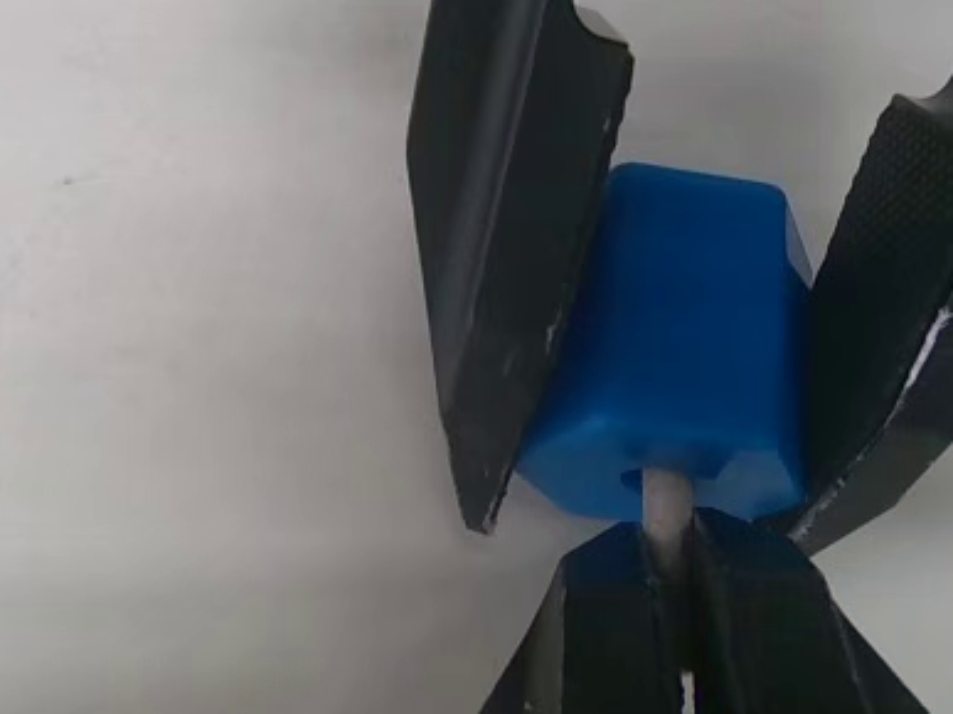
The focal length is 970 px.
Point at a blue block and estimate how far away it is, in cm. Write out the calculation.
Pixel: (678, 340)
Edge pixels: (661, 465), (668, 167)
Apparent size = √((668 − 661)² + (465 − 167)²) = 298 px
Actual size ≈ 2.9 cm
Depth = focal length × actual size ÷ apparent size = 970 × 2.9 ÷ 298 = 9.4 cm
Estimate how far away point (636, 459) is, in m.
0.090
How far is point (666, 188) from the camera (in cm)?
9.2
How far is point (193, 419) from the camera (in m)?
0.104
